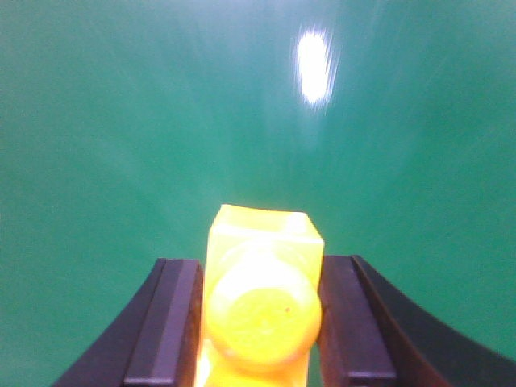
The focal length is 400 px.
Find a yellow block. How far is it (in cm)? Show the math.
Pixel: (260, 320)
Endpoints: (203, 295), (319, 305)
Span in pixels = sqrt((319 - 203)**2 + (305 - 295)**2) = 116 px
Actual span ~ 2.9 cm
Depth = focal length * actual span / span in pixels = 400 * 2.9 / 116 = 10.0 cm
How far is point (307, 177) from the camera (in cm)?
21.6
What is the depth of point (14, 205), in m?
0.211
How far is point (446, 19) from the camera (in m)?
0.219
